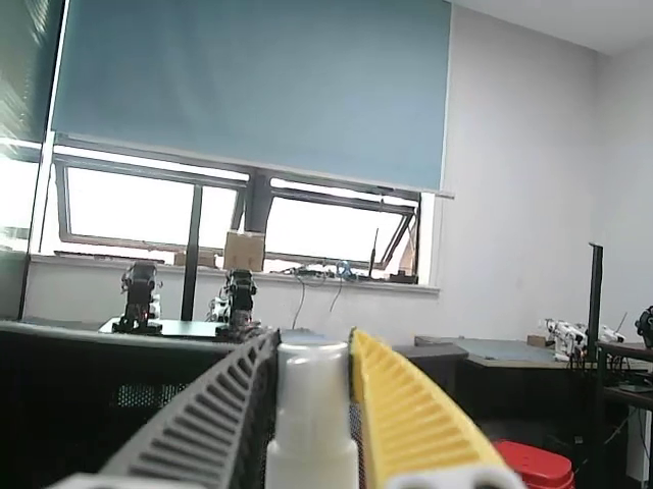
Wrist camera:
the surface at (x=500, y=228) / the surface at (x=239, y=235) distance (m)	1.52
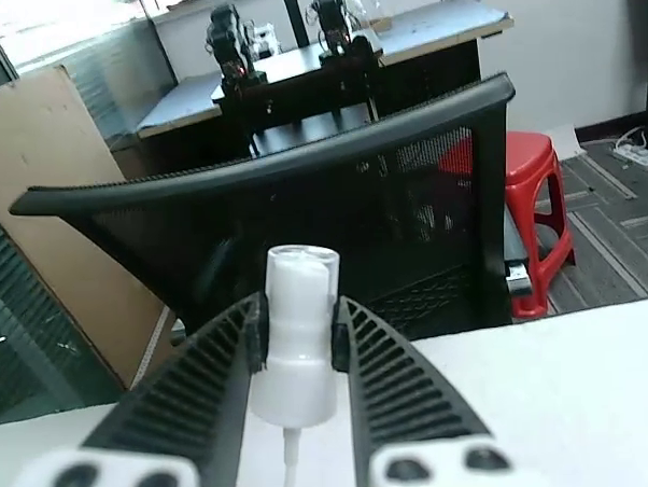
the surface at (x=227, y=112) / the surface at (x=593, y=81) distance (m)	1.71
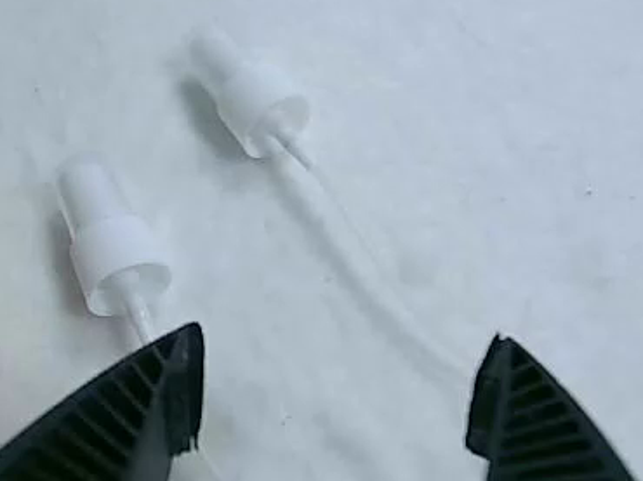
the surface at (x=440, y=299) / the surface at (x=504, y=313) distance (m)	0.02
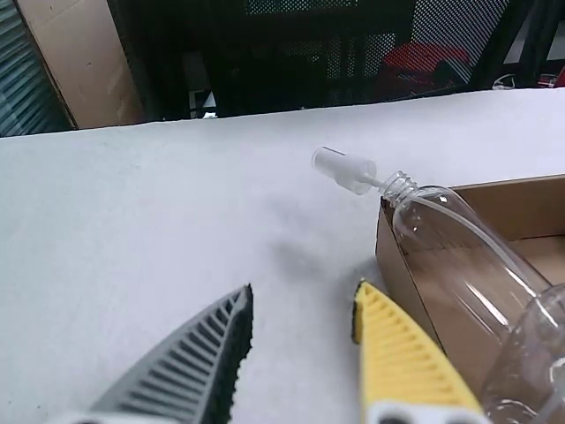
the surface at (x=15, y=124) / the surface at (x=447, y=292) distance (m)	1.08
